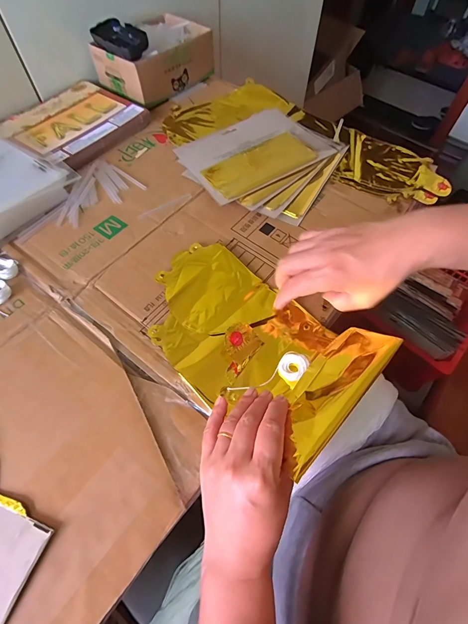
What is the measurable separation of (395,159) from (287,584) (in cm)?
58.4

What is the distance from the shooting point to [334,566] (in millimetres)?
289

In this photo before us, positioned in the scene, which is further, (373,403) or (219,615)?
(373,403)

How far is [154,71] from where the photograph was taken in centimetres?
53.5

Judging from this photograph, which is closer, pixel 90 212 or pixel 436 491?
pixel 436 491

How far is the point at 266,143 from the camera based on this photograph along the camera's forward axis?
1.580 feet

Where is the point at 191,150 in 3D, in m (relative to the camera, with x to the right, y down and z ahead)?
(-0.067, -0.255, 0.502)

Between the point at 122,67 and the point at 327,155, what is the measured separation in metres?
0.372

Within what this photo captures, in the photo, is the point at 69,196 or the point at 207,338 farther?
the point at 69,196

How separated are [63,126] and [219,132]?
0.251 m

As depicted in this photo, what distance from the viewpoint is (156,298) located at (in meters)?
0.371

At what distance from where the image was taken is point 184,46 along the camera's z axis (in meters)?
0.551

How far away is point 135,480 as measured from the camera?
0.279m

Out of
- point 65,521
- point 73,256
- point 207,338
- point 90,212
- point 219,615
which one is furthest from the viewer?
point 90,212

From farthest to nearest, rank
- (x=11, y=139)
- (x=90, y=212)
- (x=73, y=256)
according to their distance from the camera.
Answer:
(x=11, y=139), (x=90, y=212), (x=73, y=256)

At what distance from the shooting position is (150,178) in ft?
1.547

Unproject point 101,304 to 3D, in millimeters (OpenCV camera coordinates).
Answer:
(-152, -9, 366)

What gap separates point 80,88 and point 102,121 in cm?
12.2

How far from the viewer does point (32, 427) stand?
0.297 m

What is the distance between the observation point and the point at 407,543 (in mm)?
259

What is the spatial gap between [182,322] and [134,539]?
19.9 centimetres

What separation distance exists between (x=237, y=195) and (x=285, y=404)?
0.283 meters

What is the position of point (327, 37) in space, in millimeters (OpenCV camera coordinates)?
(397, -1168, 1356)
